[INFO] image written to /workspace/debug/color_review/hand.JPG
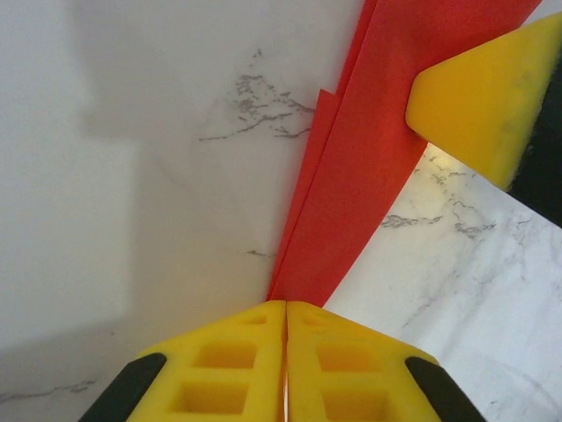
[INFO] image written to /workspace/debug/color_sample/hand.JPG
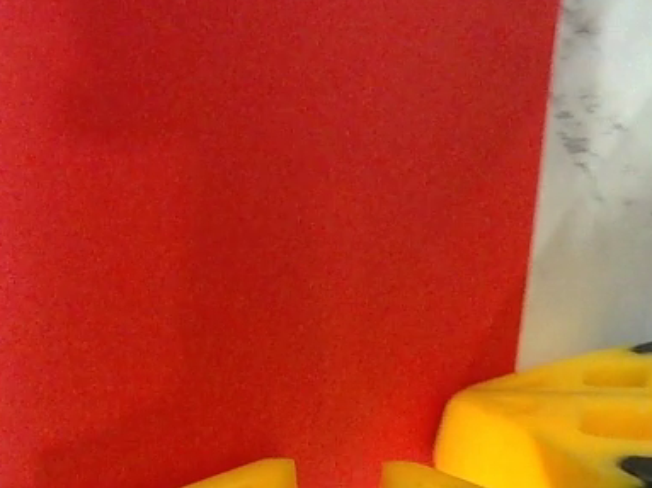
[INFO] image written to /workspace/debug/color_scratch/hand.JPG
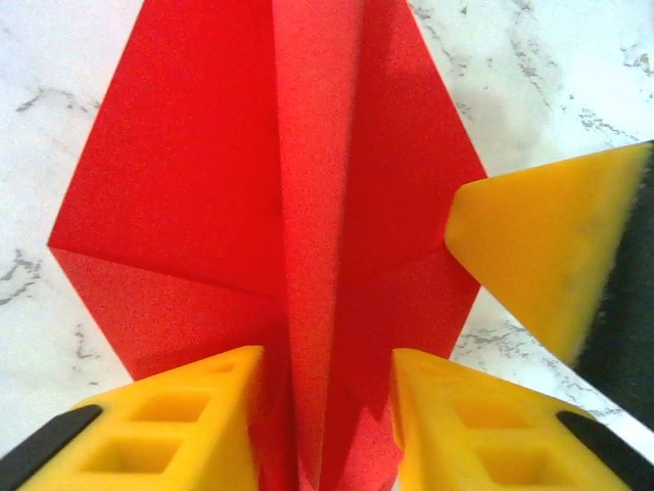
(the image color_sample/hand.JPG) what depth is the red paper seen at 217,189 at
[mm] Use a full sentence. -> The distance from the camera to the red paper seen at 217,189 is 90 millimeters.
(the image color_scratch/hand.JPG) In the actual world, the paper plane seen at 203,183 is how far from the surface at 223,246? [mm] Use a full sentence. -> The vector from the paper plane seen at 203,183 to the surface at 223,246 has a length of 15 millimeters.
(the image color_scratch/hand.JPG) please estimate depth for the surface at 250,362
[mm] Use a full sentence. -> Judging by eye, the surface at 250,362 is 81 millimeters from the camera.
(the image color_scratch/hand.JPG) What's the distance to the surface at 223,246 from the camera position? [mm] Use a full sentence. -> The estimated depth of the surface at 223,246 from the camera is 94 millimeters.
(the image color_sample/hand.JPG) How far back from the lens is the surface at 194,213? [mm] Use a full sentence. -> The distance from the camera to the surface at 194,213 comes out to 89 millimeters.
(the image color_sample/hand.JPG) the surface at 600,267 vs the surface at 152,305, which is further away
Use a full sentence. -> As for the surface at 600,267 and the surface at 152,305, the farther away is the surface at 600,267.
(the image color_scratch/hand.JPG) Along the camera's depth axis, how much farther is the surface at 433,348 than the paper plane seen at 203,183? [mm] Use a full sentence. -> The surface at 433,348 sits deeper in the scene than the paper plane seen at 203,183, by 28 millimeters.
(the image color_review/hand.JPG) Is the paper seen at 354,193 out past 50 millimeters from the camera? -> yes
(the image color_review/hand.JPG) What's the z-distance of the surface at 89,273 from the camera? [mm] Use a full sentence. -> Looking through the camera, the surface at 89,273 is about 66 millimeters away.
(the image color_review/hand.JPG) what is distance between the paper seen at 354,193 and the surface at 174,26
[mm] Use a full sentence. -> The distance from the paper seen at 354,193 to the surface at 174,26 is 59 millimeters.
